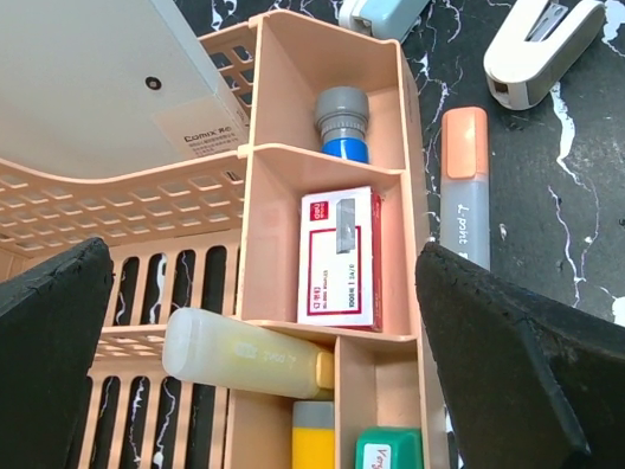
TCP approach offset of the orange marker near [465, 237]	6 cm
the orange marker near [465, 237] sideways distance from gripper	10 cm right
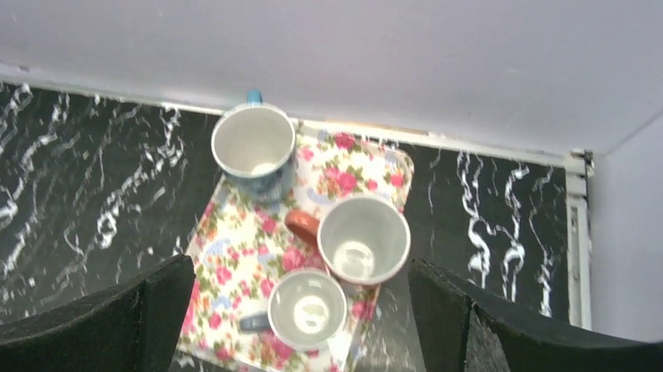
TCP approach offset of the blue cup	26 cm
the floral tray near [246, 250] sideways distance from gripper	7 cm left
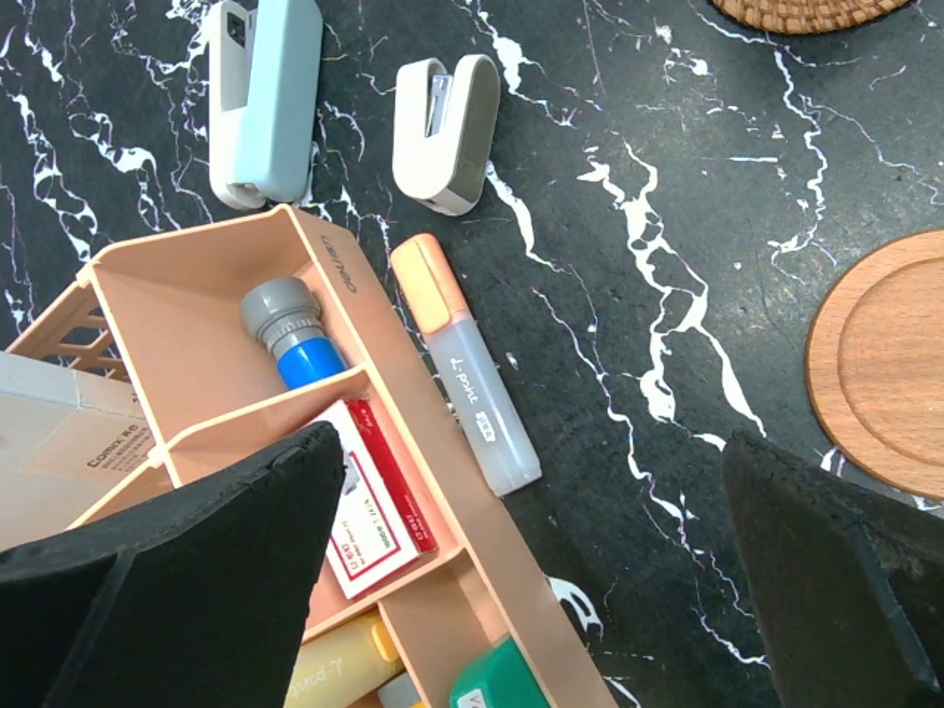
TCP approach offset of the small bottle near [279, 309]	12 cm
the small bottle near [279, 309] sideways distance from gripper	11 cm left
